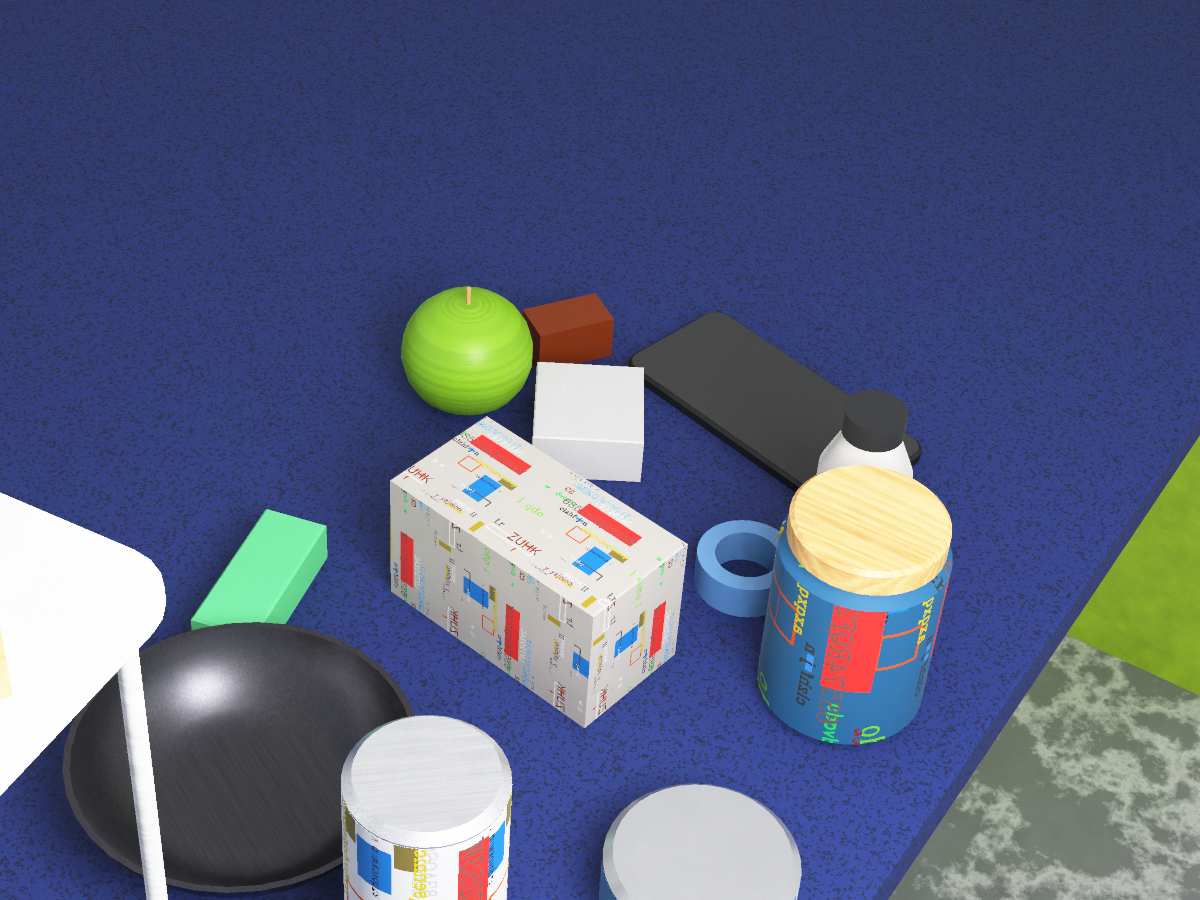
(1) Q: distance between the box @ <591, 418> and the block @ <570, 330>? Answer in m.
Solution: 0.08 metres
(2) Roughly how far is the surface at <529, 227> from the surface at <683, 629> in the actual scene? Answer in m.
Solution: 0.34 metres
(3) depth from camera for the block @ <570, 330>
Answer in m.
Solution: 1.21 metres
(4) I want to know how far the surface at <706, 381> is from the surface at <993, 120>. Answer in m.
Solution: 0.36 metres
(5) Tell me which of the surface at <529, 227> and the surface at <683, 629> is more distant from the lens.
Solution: the surface at <529, 227>
